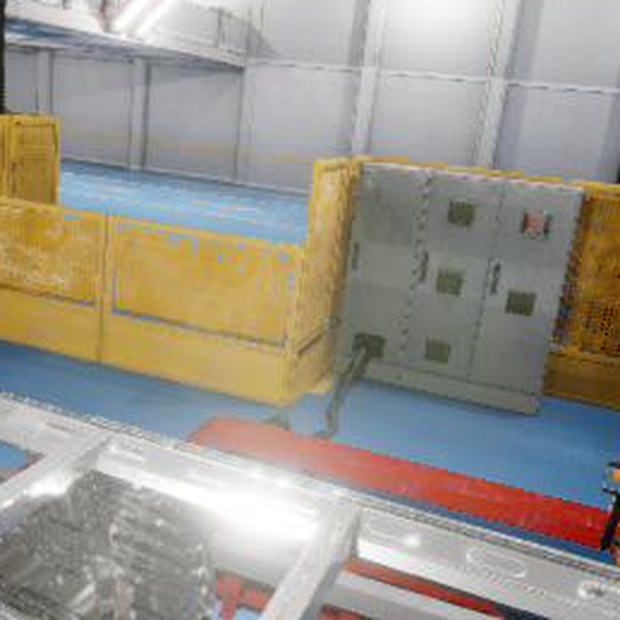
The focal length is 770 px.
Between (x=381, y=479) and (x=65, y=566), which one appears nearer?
(x=65, y=566)

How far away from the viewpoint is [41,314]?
7.69 meters

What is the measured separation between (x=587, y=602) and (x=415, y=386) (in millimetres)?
6555

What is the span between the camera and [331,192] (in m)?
7.16

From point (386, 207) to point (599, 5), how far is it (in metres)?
17.6

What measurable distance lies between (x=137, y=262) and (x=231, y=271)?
97 cm

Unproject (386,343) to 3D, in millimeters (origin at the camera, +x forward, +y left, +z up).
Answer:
(7961, -761, -351)

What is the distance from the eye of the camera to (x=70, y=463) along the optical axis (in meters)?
1.67

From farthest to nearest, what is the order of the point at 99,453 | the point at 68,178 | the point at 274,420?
the point at 68,178 → the point at 274,420 → the point at 99,453

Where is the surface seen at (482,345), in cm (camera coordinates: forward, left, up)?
(768, -167, -36)

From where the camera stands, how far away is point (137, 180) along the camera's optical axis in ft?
78.1

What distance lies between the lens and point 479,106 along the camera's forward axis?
76.8 feet

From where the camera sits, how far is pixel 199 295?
7.12m

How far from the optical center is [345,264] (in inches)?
324

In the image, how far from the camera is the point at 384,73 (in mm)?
24009

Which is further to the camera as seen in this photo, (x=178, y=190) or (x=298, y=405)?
(x=178, y=190)

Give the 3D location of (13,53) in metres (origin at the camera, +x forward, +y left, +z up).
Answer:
(27.96, 11.16, 9.55)

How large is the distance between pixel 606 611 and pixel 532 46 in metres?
23.4

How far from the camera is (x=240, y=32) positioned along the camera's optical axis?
24.3 metres

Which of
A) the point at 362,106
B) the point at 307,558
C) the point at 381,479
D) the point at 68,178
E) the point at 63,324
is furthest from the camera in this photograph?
the point at 362,106

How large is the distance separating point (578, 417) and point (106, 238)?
4965 millimetres

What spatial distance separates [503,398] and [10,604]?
241 inches

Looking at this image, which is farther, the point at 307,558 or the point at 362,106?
the point at 362,106
